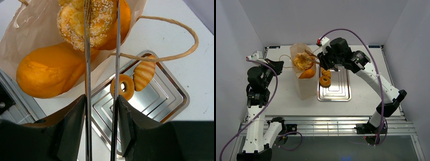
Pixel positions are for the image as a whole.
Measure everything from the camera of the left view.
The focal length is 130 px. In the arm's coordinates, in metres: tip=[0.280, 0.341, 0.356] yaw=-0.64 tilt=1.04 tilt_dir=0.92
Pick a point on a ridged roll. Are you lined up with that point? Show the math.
Ridged roll: at (144, 72)
Where the gripper would land, going straight down: (103, 101)
Offset right in the image: about 0.141 m
Offset up in the image: about 0.096 m
Image right, in the arm's axes = (cos(yaw), sin(yaw)) = (cos(-0.64), sin(-0.64)) = (0.802, -0.597)
Image up, in the arm's axes = (-sin(yaw), cos(yaw)) = (0.597, 0.802)
Move = offset right * image right + offset up * image up = 0.141 * (0.802, -0.597) + 0.096 * (0.597, 0.802) = (0.170, -0.007) m
Goal = tip + move = (0.280, 0.341) + (0.170, -0.007) = (0.450, 0.334) m
Distance to move = sqrt(0.170^2 + (-0.007)^2) = 0.170 m
Lined up (within 0.02 m)? 0.170 >= 0.02, so no
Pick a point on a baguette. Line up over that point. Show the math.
Baguette: at (50, 72)
Where the gripper would land, going straight down: (103, 101)
Offset right in the image: about -0.070 m
Offset up in the image: about 0.034 m
Image right, in the arm's axes = (cos(yaw), sin(yaw)) = (cos(-0.64), sin(-0.64)) = (0.802, -0.597)
Image up, in the arm's axes = (-sin(yaw), cos(yaw)) = (0.597, 0.802)
Move = offset right * image right + offset up * image up = -0.070 * (0.802, -0.597) + 0.034 * (0.597, 0.802) = (-0.036, 0.069) m
Goal = tip + move = (0.280, 0.341) + (-0.036, 0.069) = (0.244, 0.410) m
Distance to move = sqrt((-0.036)^2 + 0.069^2) = 0.078 m
Lined up before moving (within 0.02 m)? 0.078 >= 0.02, so no
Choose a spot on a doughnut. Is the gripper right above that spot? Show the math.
Doughnut: at (122, 87)
Where the gripper would land, going straight down: (103, 101)
Offset right in the image: about 0.067 m
Offset up in the image: about 0.047 m
Image right, in the arm's axes = (cos(yaw), sin(yaw)) = (cos(-0.64), sin(-0.64)) = (0.802, -0.597)
Image up, in the arm's axes = (-sin(yaw), cos(yaw)) = (0.597, 0.802)
Move = offset right * image right + offset up * image up = 0.067 * (0.802, -0.597) + 0.047 * (0.597, 0.802) = (0.082, -0.002) m
Goal = tip + move = (0.280, 0.341) + (0.082, -0.002) = (0.362, 0.339) m
Distance to move = sqrt(0.082^2 + (-0.002)^2) = 0.082 m
Lined up (within 0.02 m)? 0.082 >= 0.02, so no
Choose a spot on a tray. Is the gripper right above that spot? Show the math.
Tray: at (163, 104)
Where the gripper would land, going straight down: (103, 101)
Offset right in the image: about 0.226 m
Offset up in the image: about -0.010 m
Image right, in the arm's axes = (cos(yaw), sin(yaw)) = (cos(-0.64), sin(-0.64)) = (0.802, -0.597)
Image up, in the arm's axes = (-sin(yaw), cos(yaw)) = (0.597, 0.802)
Move = offset right * image right + offset up * image up = 0.226 * (0.802, -0.597) + (-0.010) * (0.597, 0.802) = (0.175, -0.143) m
Goal = tip + move = (0.280, 0.341) + (0.175, -0.143) = (0.455, 0.198) m
Distance to move = sqrt(0.175^2 + (-0.143)^2) = 0.226 m
Lined up (within 0.02 m)? 0.226 >= 0.02, so no
